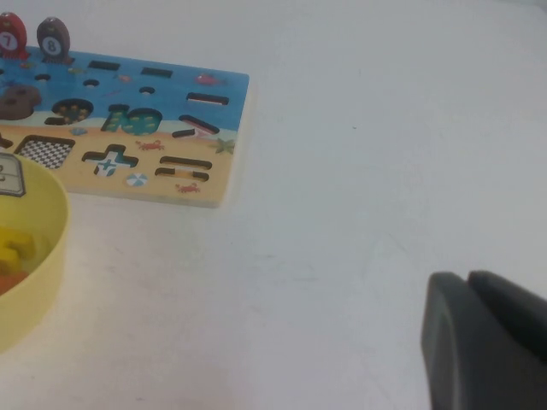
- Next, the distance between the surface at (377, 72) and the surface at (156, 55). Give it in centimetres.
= 19.6
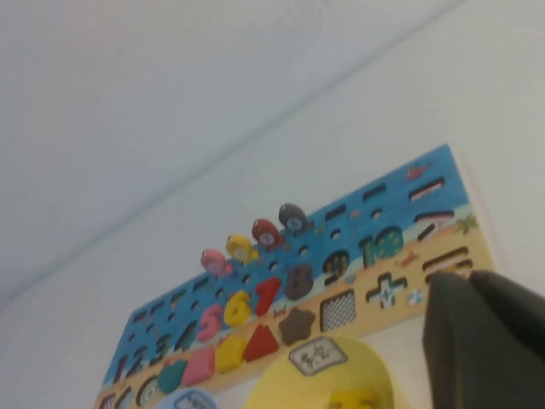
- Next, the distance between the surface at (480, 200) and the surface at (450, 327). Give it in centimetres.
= 31.2
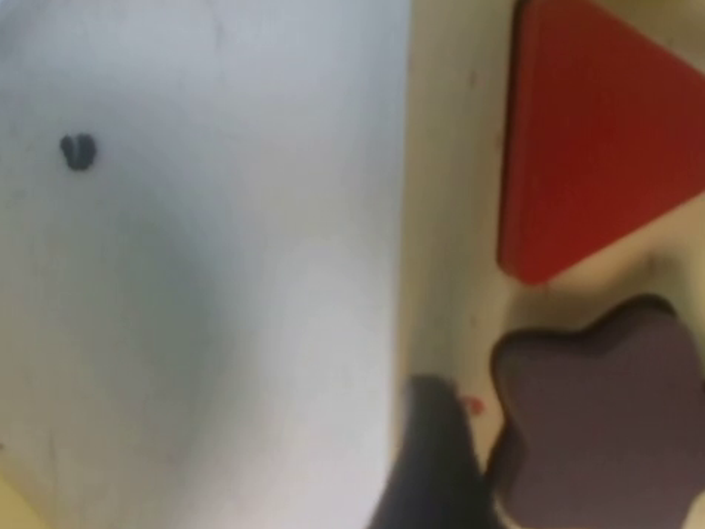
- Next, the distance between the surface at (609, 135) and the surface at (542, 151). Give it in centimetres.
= 0.8
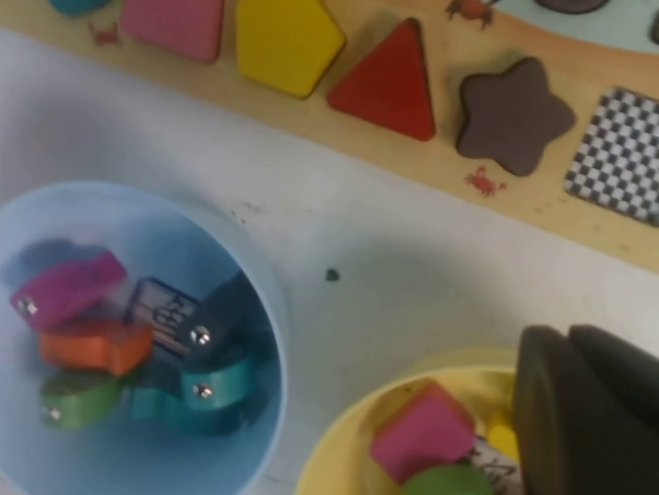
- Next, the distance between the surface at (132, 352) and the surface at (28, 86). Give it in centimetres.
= 11.2
